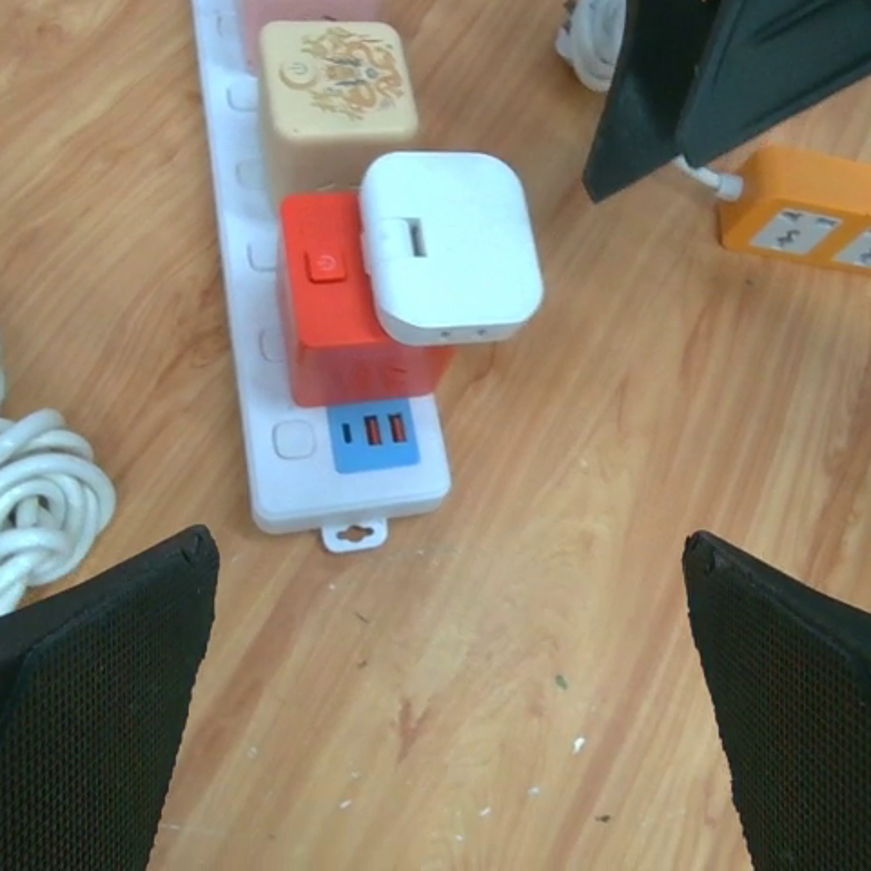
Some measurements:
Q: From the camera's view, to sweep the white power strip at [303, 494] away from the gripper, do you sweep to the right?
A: No
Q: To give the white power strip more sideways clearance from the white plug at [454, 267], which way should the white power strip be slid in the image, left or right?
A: Left
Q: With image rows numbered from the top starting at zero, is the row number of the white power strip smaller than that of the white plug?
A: No
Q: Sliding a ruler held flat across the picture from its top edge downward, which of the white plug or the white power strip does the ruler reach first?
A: The white plug
